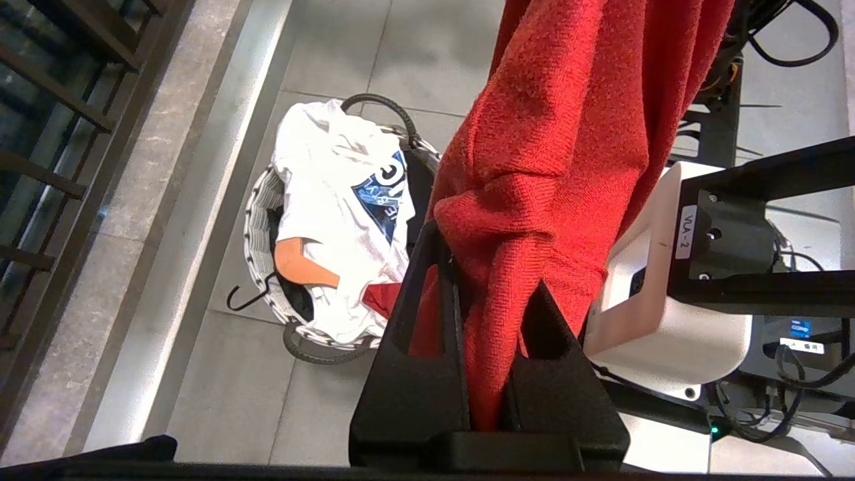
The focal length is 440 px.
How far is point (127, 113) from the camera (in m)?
0.796
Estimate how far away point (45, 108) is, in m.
0.722
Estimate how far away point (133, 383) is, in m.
0.852
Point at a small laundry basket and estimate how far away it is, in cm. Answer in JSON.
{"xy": [289, 299], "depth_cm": 71.3}
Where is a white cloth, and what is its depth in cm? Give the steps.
Location: (339, 166)
Edges: (338, 100), (351, 342)
Span in pixels = sqrt((351 - 338)**2 + (342 - 100)**2) = 242 px
True span ~ 38.7 cm
Depth = focal length * true span / span in pixels = 440 * 38.7 / 242 = 70.4 cm
